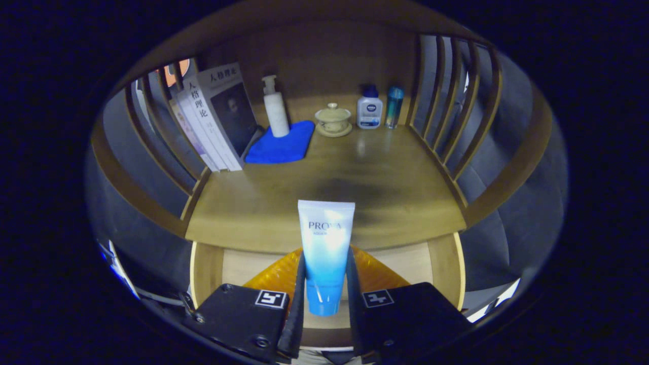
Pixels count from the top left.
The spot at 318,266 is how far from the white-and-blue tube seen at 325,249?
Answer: 21 mm
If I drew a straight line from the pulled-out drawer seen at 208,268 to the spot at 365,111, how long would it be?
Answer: 530 mm
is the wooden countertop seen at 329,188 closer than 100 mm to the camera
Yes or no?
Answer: no
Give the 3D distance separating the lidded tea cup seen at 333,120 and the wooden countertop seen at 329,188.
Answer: 167 mm
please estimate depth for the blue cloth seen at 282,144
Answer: 338 mm
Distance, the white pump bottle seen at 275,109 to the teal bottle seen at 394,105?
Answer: 279 mm
